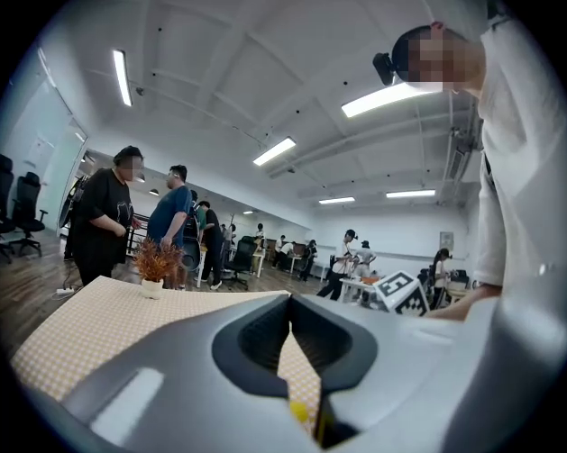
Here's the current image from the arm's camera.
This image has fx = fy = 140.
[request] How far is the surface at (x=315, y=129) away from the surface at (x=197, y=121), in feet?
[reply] 9.4 feet
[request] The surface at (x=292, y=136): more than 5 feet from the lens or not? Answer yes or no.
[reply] yes
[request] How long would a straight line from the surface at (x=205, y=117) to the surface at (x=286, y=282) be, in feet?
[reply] 15.9 feet
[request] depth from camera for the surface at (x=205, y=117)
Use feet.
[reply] 8.0 feet
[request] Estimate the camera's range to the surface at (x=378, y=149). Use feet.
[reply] 7.6 feet
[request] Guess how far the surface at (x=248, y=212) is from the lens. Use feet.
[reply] 19.9 feet
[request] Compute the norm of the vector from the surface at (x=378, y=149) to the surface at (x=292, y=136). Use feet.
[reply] 6.3 feet
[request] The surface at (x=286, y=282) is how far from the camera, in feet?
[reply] 12.6 feet
